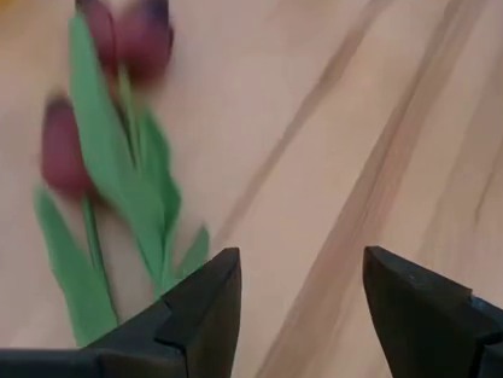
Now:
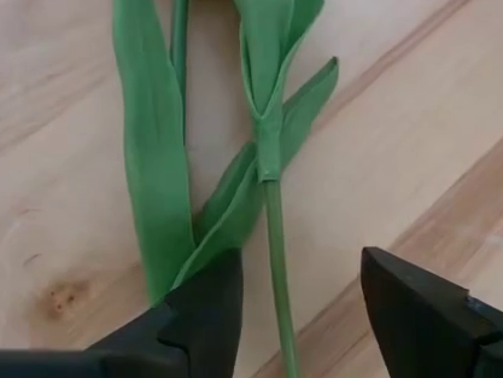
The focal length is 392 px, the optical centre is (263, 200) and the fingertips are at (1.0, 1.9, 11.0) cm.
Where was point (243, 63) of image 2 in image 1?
[142, 251]
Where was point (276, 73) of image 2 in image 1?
[166, 249]
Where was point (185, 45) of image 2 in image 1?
[99, 246]
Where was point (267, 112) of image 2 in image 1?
[164, 276]
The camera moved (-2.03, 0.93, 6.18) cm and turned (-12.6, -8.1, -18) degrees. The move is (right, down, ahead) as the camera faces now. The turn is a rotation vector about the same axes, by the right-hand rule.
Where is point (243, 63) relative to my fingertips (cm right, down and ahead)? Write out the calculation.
In image 1: (142, 251)
Lens distortion: small
Without the rotation = (142, 251) rotated by (12.6, 8.1, 18) degrees = (203, 135)
Parallax in y = 135 - 63 = 72 px
Pixels from centre = 135 - 200 = -65 px
Depth = (focal length * move down - pixels from centre * move ahead) / parallax = (392 * 0.93 - (-65) * 6.18) / 72 = (364.56 - (-401.7)) / 72 = 766.26 / 72 = 10.6 cm
Right of the camera = (x - centre x) * depth / focal length = (243 - 263) * 10.6 / 392 = -0.5 cm
Down from the camera = (y - centre y) * depth / focal length = (63 - 200) * 10.6 / 392 = -3.7 cm
From the fingertips = (right, down, depth) - fingertips = (-0.5, -3.7, 10.6) - (1.0, 1.9, 11.0) = (-1.5, -5.6, -0.4) cm
Between the fingers? no
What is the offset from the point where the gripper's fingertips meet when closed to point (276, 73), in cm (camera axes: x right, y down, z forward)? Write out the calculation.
In image 1: (166, 249)
Lens distortion: small
Without the rotation = (166, 249) rotated by (12.6, 8.1, 18) degrees = (226, 140)
Parallax in y = 140 - 73 = 67 px
Pixels from centre = 140 - 200 = -60 px
Depth = (focal length * move down - pixels from centre * move ahead) / parallax = (392 * 0.93 - (-60) * 6.18) / 67 = (364.56 - (-370.8)) / 67 = 735.36 / 67 = 11.0 cm
Right of the camera = (x - centre x) * depth / focal length = (276 - 263) * 11.0 / 392 = 0.4 cm
Down from the camera = (y - centre y) * depth / focal length = (73 - 200) * 11.0 / 392 = -3.6 cm
From the fingertips = (right, down, depth) - fingertips = (0.4, -3.6, 11.0) - (1.0, 1.9, 11.0) = (-0.6, -5.5, 0.0) cm
Between the fingers? no
